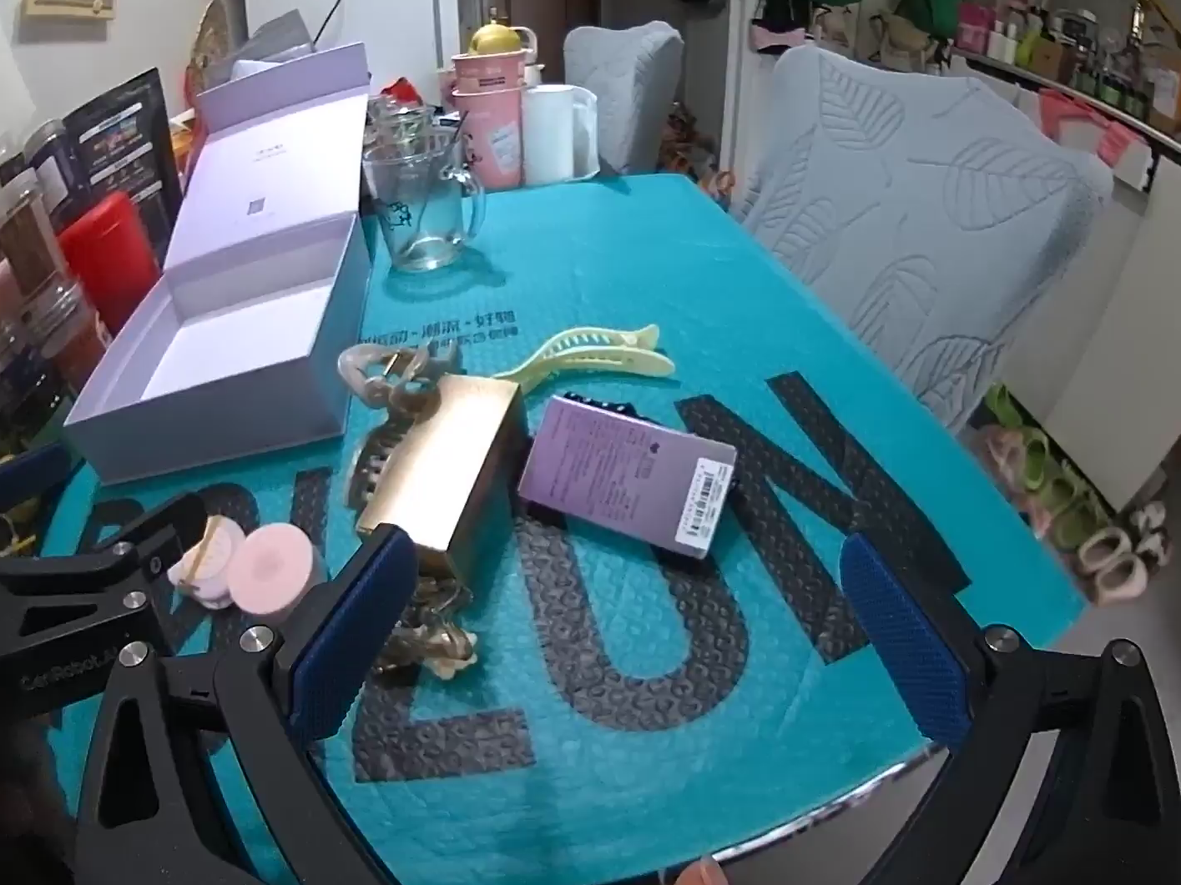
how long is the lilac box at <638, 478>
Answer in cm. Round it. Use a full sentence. The physical length of the lilac box at <638, 478> comes to roughly 9 cm.
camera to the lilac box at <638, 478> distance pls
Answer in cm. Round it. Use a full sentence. Looking through the camera, the lilac box at <638, 478> is about 22 cm away.
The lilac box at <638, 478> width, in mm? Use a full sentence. The lilac box at <638, 478> is roughly 49 mm across.
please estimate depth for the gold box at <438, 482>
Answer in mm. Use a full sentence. Relative to the camera, the gold box at <438, 482> sits at a depth of 202 mm.
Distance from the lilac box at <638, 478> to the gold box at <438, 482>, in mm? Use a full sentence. The Euclidean distance from the gold box at <438, 482> to the lilac box at <638, 478> measures 85 mm.
